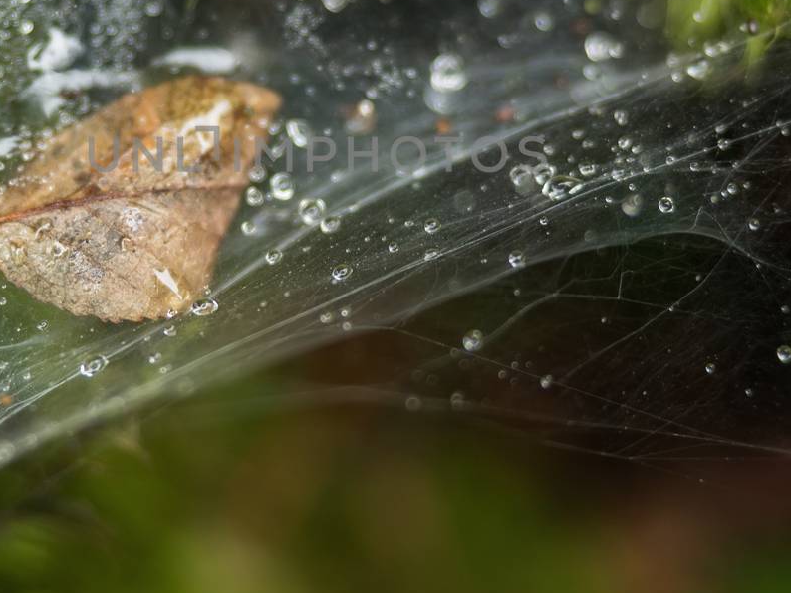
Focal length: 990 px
Question: Of the tan leaf fragment at pixel column 130, row 200 and pixel column 475, row 518, is the latter farther from the camera?
Answer: yes

Question: Depth of the spider web from the viewer? Answer in cm. Roughly is fine. Don't use digits.
Answer: eight centimetres

Question: Pixel column 325, row 495 — depth? Answer in cm. Roughly is fine. Don't use digits.
Answer: eleven centimetres

